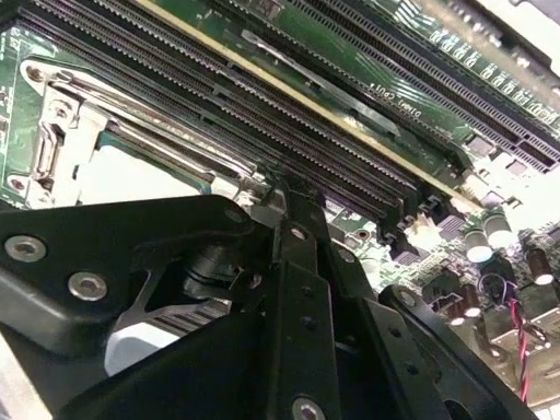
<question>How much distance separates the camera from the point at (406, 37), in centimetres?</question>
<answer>10.9 cm.</answer>
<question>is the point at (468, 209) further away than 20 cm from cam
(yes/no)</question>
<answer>No.</answer>
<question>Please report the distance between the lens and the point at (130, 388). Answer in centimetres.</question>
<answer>6.0 cm.</answer>
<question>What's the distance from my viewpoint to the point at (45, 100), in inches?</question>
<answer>5.5 in.</answer>
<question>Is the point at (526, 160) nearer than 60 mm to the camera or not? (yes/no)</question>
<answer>No.</answer>
